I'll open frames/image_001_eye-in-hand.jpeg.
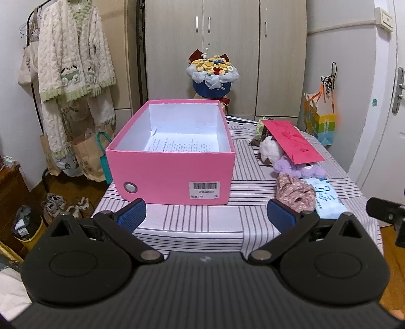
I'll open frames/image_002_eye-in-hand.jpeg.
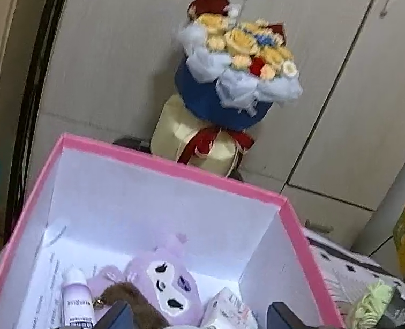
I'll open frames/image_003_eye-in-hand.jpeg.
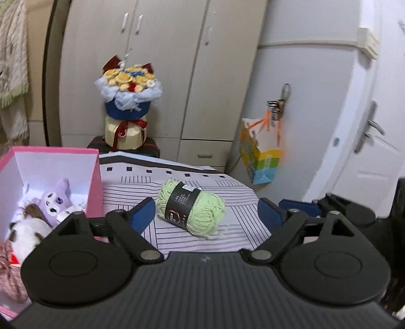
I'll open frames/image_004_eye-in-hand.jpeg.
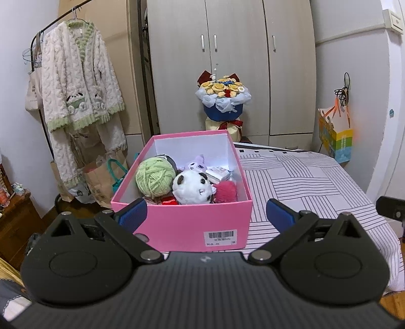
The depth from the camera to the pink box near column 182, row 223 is 0.25 meters.
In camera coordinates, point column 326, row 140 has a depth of 0.84 meters.
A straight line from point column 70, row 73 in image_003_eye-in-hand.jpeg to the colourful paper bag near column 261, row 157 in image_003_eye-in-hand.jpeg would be 0.97 meters long.
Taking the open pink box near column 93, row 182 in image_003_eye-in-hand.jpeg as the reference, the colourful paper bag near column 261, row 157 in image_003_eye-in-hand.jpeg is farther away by 0.47 meters.
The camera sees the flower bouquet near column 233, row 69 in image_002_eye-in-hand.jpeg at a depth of 0.69 meters.
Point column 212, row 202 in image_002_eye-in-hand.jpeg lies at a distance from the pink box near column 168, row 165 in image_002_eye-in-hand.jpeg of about 0.05 meters.
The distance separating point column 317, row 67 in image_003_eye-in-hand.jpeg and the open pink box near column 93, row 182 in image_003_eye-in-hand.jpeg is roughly 0.78 meters.
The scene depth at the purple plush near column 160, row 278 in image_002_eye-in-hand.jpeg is 0.30 meters.
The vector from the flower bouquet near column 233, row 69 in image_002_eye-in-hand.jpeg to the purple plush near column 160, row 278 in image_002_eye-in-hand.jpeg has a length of 0.47 meters.
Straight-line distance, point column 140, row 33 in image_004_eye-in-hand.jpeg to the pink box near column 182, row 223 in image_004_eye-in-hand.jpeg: 0.88 meters.
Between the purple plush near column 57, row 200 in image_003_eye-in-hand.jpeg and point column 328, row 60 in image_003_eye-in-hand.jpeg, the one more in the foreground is the purple plush near column 57, row 200 in image_003_eye-in-hand.jpeg.
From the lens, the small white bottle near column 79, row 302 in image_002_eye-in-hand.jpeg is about 0.26 meters away.
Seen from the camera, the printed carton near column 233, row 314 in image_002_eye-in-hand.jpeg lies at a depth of 0.30 meters.
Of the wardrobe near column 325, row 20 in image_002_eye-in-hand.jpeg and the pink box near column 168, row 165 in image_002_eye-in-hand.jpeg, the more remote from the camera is the wardrobe.
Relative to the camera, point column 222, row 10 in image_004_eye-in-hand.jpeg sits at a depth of 0.85 meters.
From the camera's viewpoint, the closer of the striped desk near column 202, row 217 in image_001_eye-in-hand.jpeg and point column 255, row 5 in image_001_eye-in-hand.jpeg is the striped desk near column 202, row 217 in image_001_eye-in-hand.jpeg.
